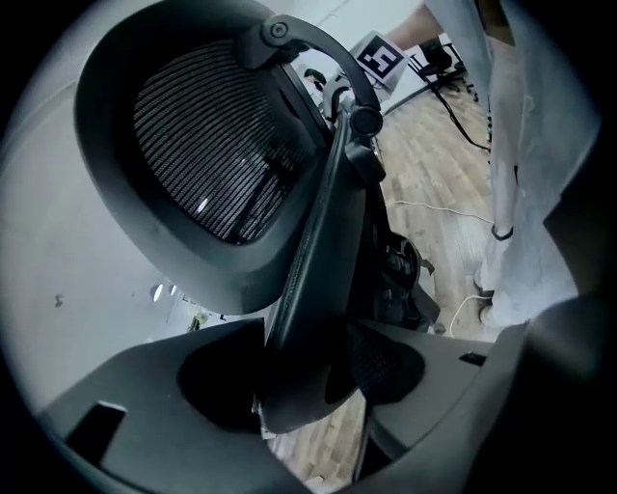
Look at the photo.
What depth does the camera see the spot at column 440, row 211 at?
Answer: About 81.5 centimeters.
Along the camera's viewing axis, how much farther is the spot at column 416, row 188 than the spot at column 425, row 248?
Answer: About 22.4 centimeters.
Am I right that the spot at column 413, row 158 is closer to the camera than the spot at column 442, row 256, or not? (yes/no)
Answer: No.
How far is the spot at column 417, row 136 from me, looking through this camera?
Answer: About 124.3 centimeters.
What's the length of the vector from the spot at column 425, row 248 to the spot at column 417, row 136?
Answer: About 149.2 centimeters.
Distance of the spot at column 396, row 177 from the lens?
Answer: About 128.6 centimeters.
